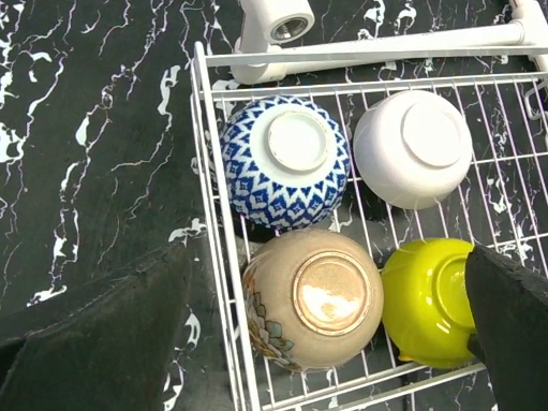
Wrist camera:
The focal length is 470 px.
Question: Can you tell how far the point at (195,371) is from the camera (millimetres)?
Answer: It's about 396 mm away.

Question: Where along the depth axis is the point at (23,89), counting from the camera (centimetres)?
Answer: Its depth is about 42.2 cm.

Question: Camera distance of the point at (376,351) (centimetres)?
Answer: 42.4 cm.

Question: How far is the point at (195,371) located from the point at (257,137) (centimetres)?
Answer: It comes to 20.0 cm.

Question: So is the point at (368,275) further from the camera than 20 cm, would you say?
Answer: yep

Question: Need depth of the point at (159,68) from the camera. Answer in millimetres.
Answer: The camera is 449 mm from the point at (159,68).

